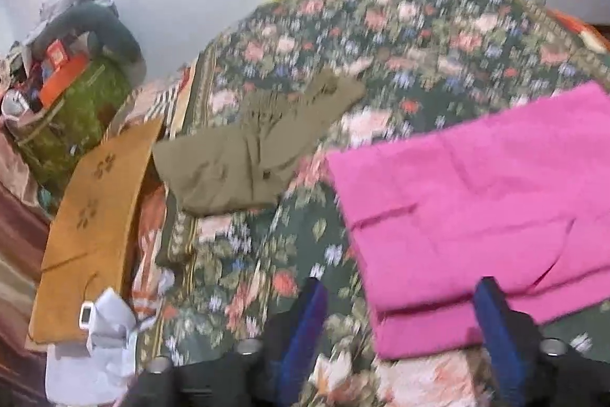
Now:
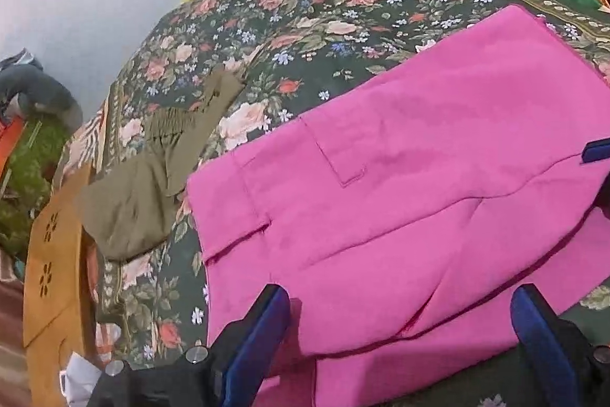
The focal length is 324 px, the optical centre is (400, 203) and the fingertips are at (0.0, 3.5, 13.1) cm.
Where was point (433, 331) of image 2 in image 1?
[548, 291]
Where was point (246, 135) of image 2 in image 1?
[371, 135]
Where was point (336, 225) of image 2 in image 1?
[471, 218]
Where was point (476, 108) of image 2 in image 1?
[566, 161]
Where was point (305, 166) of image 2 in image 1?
[442, 171]
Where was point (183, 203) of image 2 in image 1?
[302, 177]
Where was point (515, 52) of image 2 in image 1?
[593, 122]
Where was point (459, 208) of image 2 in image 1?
[560, 223]
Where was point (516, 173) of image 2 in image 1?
[593, 210]
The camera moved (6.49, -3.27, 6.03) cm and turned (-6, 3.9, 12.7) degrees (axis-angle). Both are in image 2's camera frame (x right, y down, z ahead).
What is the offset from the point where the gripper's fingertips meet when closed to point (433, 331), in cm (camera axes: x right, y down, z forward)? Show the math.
In image 1: (548, 291)
Lens distortion: large, but it has little effect on this depth
Without the rotation = (548, 291) rotated by (6, -3.9, -12.7) degrees = (531, 223)
Disparity in y = 223 - 331 = -108 px
Pixels from centre = 223 - 203 = 20 px
Depth = (focal length * move down - pixels from centre * move ahead) / disparity = (324 * (-3.27) - 20 * 6.03) / (-108) = (-1059.48 - 120.6) / (-108) = -1180.08 / (-108) = 10.9 cm
Right of the camera: about 1.2 cm
Down from the camera: about 4.6 cm
From the fingertips = (right, down, depth) - fingertips = (1.2, 4.6, 10.9) - (0.0, 3.5, 13.1) = (1.2, 1.1, -2.2) cm
Would closing now pinch that exact spot? yes
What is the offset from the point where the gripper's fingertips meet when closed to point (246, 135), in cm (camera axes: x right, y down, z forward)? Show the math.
In image 1: (371, 135)
Lens distortion: too large to triangulate
Estimated depth: about 25.7 cm
Right of the camera: about -13.4 cm
Down from the camera: about -5.9 cm
From the fingertips = (right, down, depth) - fingertips = (-13.4, -5.9, 25.7) - (0.0, 3.5, 13.1) = (-13.4, -9.4, 12.6) cm
Would closing now pinch that exact spot? no
